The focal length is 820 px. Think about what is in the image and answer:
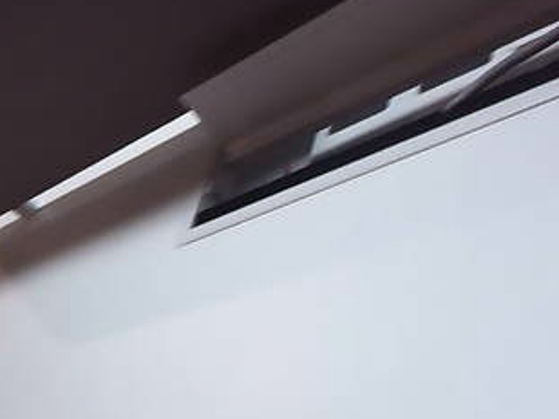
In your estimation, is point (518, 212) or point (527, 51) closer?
point (518, 212)

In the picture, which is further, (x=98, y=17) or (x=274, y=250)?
(x=98, y=17)

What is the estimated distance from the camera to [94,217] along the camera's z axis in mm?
760

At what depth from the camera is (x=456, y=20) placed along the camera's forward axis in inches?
21.25

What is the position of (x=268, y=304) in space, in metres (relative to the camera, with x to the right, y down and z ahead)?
(-0.006, 0.057, 0.492)

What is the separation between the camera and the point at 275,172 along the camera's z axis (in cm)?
58.8

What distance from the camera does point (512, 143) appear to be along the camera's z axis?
0.442 metres

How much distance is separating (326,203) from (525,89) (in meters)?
0.131

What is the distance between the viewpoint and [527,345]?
354mm

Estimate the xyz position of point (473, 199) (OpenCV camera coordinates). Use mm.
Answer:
(98, -5, 434)

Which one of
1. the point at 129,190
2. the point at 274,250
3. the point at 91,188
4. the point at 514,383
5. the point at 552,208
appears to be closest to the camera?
the point at 514,383

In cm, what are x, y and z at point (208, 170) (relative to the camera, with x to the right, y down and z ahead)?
(-5.7, -3.1, 66.3)

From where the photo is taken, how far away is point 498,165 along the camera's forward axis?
438mm

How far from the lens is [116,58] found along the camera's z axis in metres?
0.656

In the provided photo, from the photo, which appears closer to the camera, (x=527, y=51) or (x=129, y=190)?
(x=527, y=51)

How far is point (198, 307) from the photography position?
0.542 m

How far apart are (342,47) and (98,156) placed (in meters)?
0.286

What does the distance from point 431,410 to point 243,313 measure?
0.166 meters

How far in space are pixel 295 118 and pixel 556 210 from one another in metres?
0.260

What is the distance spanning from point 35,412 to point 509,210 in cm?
38.2

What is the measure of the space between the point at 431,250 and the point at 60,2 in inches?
13.91

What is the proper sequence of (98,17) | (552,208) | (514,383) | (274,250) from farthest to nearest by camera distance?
(98,17) > (274,250) > (552,208) > (514,383)

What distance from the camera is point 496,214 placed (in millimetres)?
416
